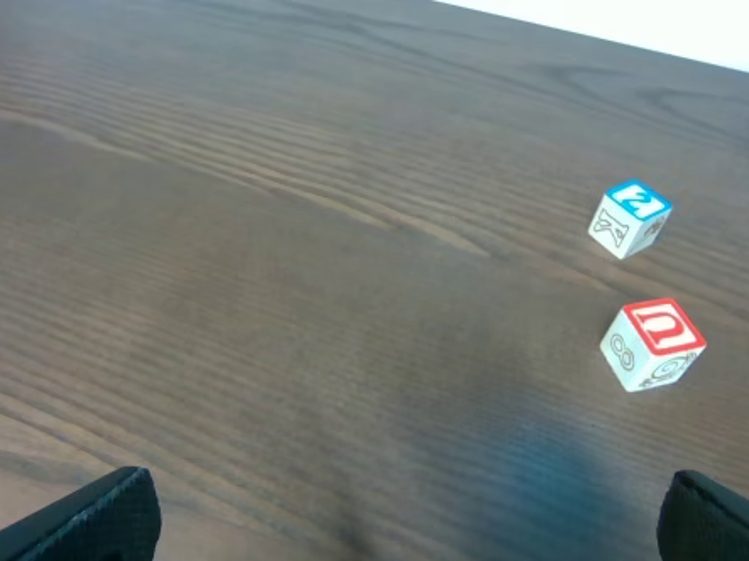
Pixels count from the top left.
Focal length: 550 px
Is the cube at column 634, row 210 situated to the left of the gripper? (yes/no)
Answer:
No
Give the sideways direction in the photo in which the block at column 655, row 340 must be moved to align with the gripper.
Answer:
Left
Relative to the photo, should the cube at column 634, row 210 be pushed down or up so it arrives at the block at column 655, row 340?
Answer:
Down
